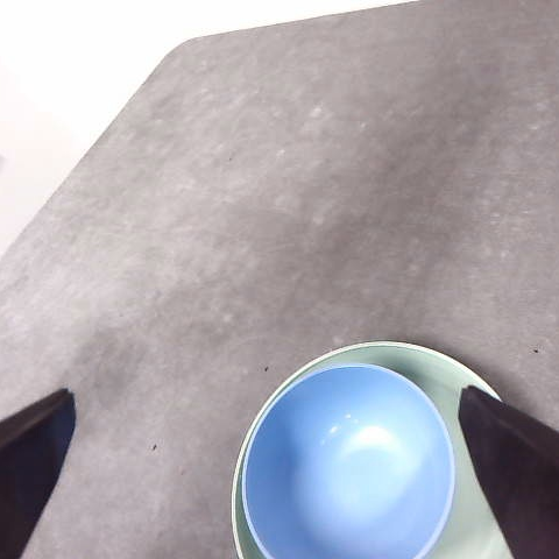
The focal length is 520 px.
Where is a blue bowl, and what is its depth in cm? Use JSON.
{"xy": [348, 476], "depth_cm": 37.3}
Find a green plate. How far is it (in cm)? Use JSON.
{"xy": [471, 535], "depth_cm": 32.0}
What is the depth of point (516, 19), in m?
0.571
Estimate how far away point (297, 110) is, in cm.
67.0
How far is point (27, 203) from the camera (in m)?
1.354
